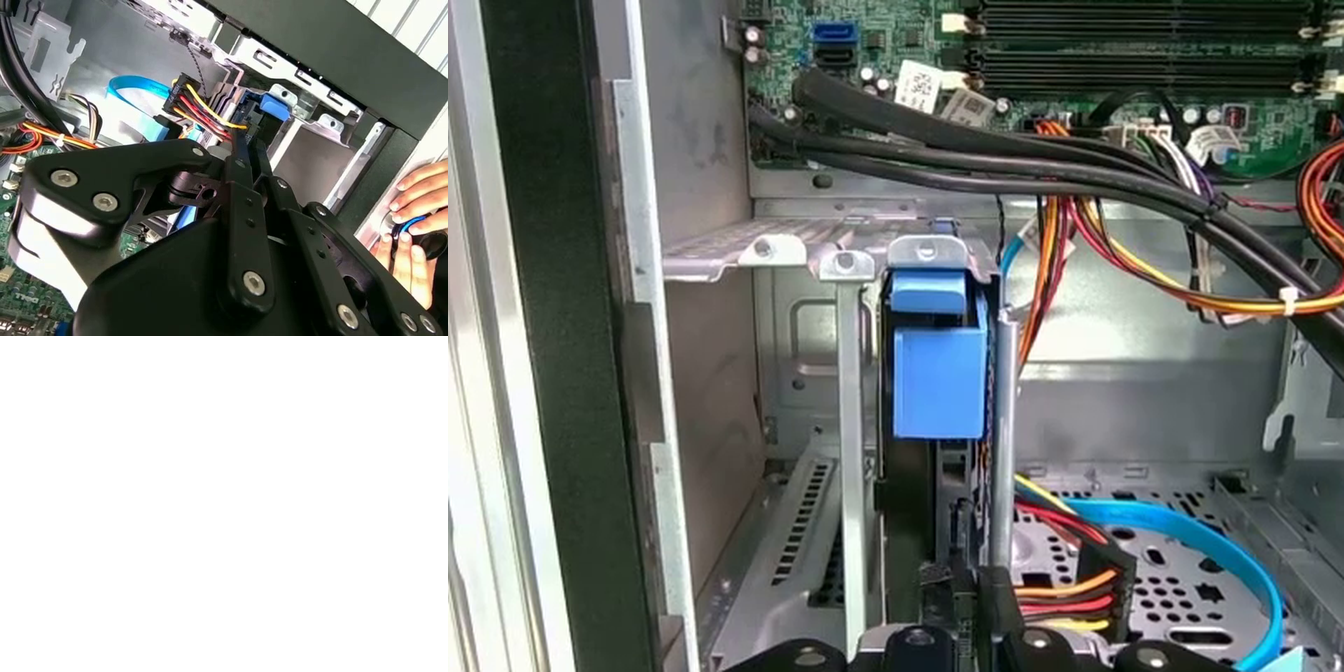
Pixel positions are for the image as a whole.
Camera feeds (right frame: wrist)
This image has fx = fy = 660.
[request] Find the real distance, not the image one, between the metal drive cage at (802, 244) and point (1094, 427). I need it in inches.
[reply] 8.8 inches
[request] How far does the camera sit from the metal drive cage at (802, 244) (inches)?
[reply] 5.7 inches
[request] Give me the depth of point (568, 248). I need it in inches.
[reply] 5.2 inches
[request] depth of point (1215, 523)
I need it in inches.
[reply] 11.4 inches
